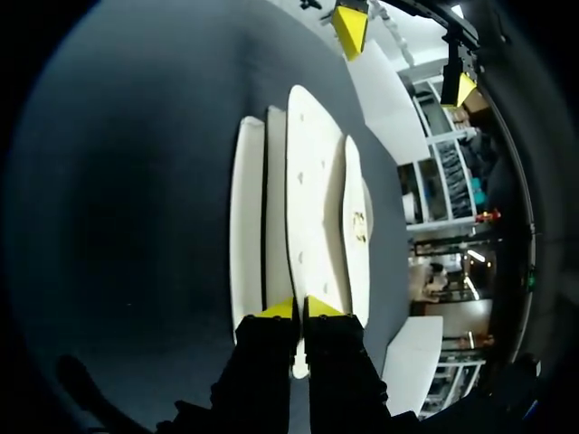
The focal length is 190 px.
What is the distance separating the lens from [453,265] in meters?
2.82

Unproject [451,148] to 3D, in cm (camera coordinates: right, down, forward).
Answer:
(205.4, -101.8, 182.1)

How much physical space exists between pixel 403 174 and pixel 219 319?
3.11 metres

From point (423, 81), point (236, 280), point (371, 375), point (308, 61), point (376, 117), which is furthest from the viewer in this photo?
point (423, 81)

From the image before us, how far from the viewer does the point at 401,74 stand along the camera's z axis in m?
2.01

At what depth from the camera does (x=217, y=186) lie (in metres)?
0.13

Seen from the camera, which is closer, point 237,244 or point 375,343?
point 237,244

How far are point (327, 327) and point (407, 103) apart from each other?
498 millimetres

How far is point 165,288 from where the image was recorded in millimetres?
92

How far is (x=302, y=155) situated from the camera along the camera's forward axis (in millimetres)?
117

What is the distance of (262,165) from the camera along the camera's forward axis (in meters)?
0.15

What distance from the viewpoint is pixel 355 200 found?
159mm

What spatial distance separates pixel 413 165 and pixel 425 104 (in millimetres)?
1348

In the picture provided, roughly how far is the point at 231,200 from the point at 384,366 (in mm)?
523

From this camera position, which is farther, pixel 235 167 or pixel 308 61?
pixel 308 61

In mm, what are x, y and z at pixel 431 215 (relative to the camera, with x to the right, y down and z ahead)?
(1774, -116, 2122)

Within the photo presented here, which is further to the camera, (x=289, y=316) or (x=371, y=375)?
(x=289, y=316)

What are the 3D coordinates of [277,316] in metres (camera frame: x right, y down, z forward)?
(-0.010, 0.041, 0.078)

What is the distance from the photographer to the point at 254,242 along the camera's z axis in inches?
5.45

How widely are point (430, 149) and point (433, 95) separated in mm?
1317

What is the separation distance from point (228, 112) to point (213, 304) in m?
0.15

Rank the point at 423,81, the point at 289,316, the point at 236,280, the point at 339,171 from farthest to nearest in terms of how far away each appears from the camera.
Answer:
the point at 423,81, the point at 339,171, the point at 236,280, the point at 289,316

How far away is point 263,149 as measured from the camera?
0.15 metres
